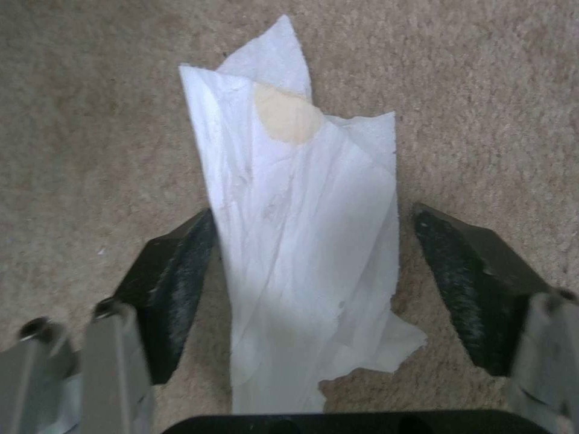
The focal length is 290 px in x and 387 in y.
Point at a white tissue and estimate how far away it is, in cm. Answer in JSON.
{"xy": [307, 242], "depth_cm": 12.6}
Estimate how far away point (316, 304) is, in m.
0.12
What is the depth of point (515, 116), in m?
0.13
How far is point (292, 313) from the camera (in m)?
0.12
